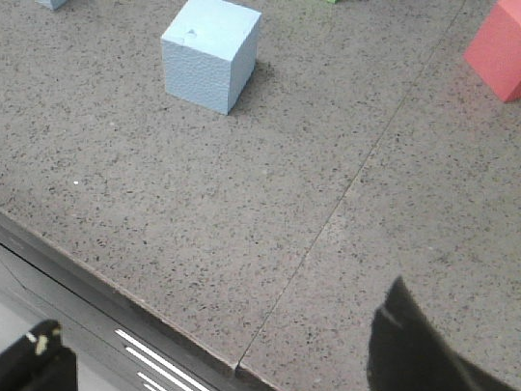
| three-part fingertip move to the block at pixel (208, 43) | left: 0.2 inches, up: 2.7 inches, forward: 11.2 inches |
